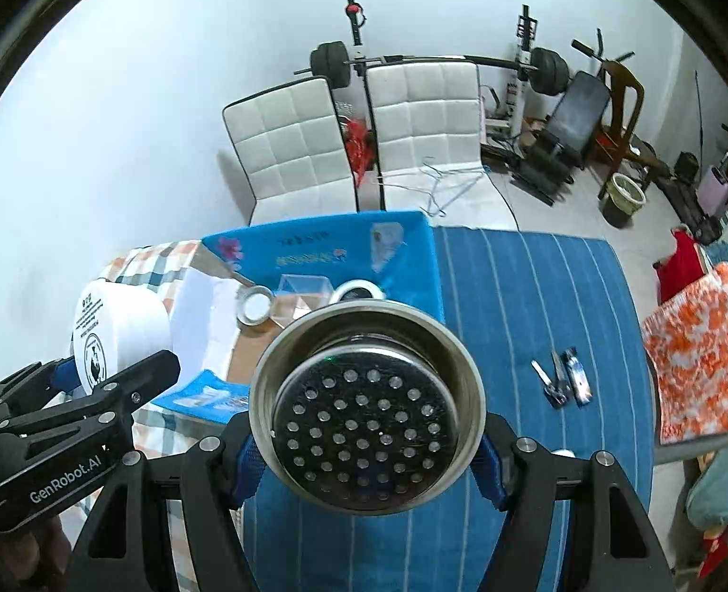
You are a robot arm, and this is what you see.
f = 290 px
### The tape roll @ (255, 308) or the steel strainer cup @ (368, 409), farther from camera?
The tape roll.

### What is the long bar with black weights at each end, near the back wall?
A barbell

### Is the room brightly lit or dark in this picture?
The room is brightly lit.

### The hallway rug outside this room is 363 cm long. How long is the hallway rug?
The hallway rug is 363 cm long.

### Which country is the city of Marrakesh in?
Marrakesh is in Morocco.

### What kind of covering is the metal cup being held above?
A blue striped cloth

